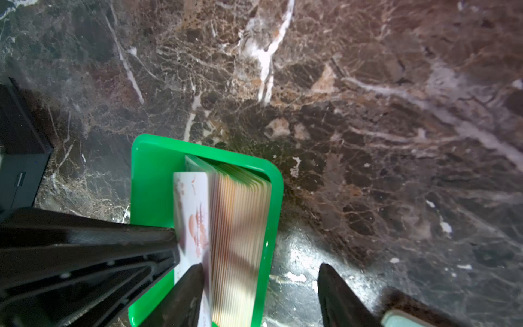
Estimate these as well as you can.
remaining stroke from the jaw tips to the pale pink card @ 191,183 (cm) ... 2.9
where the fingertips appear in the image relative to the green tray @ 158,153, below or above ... below
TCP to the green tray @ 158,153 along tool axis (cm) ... 4.6
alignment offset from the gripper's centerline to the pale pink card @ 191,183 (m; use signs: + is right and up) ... -0.037, 0.034
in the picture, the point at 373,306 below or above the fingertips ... below
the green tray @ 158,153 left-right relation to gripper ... left
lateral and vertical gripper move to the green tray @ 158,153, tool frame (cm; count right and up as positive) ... -6.1, 4.4
